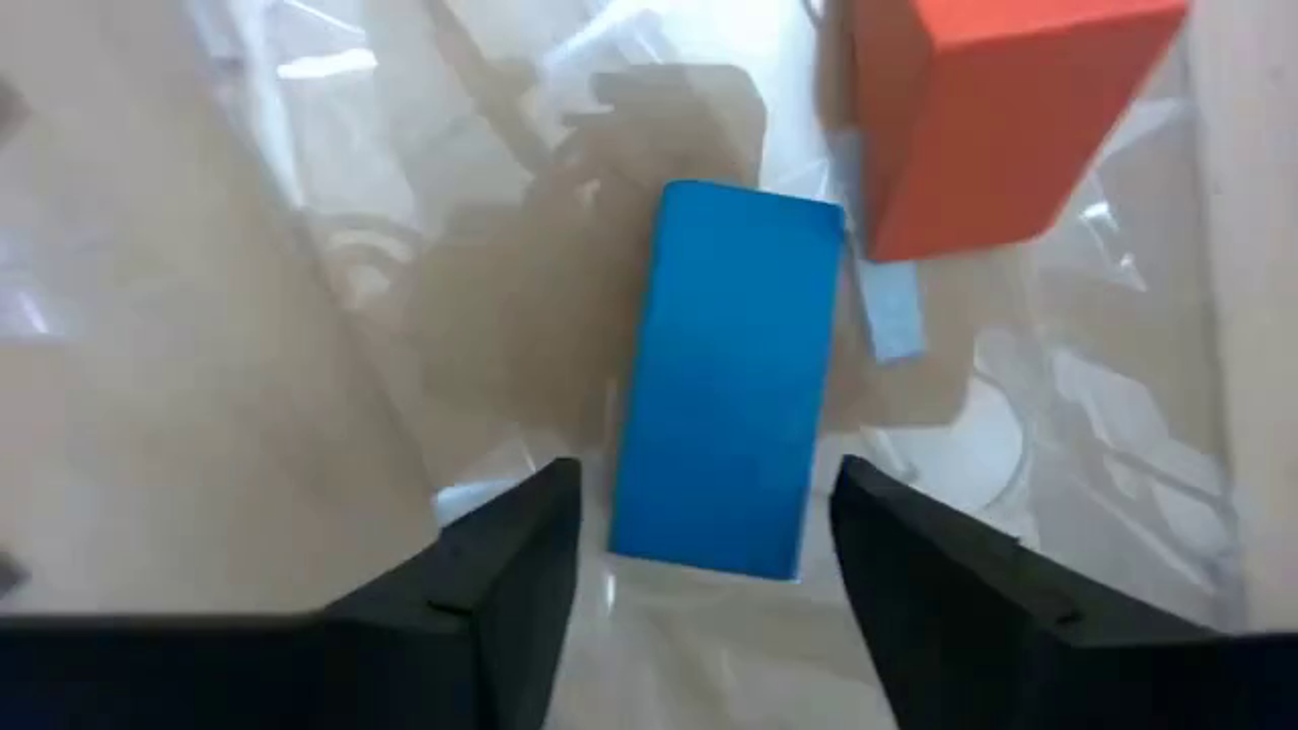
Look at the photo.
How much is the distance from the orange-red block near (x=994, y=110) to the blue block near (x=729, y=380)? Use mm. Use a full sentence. From the orange-red block near (x=994, y=110) to the blue block near (x=729, y=380) it is 49 mm.
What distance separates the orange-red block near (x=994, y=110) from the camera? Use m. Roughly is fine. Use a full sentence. In this image, the depth of the orange-red block near (x=994, y=110) is roughly 0.08 m.
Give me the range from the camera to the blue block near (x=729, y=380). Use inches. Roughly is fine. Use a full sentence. In camera coordinates, the blue block near (x=729, y=380) has a depth of 4 in.
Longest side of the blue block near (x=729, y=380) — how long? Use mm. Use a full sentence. The overall length of the blue block near (x=729, y=380) works out to 57 mm.
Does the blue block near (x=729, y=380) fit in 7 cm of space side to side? yes
